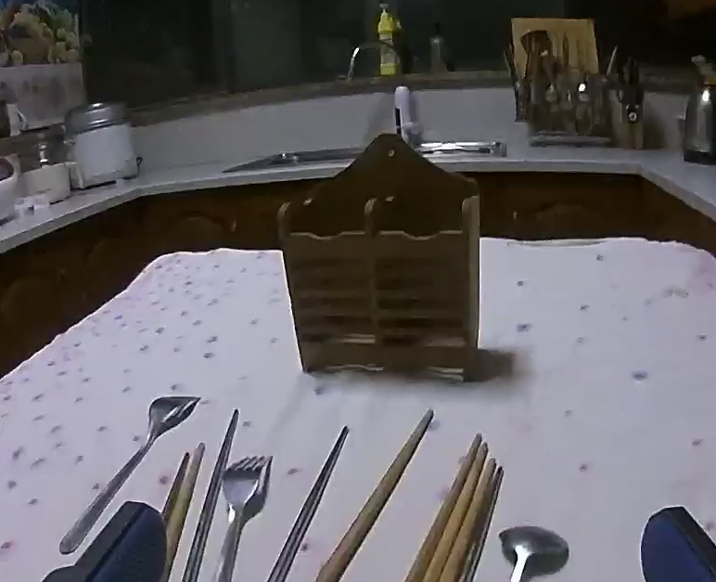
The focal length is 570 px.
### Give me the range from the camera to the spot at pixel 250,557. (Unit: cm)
31.7 cm.

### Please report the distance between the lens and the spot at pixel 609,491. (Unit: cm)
35.3 cm.

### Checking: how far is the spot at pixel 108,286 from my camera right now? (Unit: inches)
62.4 in.

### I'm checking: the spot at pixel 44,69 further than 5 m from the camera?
No.

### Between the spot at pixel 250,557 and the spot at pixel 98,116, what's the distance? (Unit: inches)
81.9 in.

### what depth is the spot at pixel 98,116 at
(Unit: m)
1.974 m.

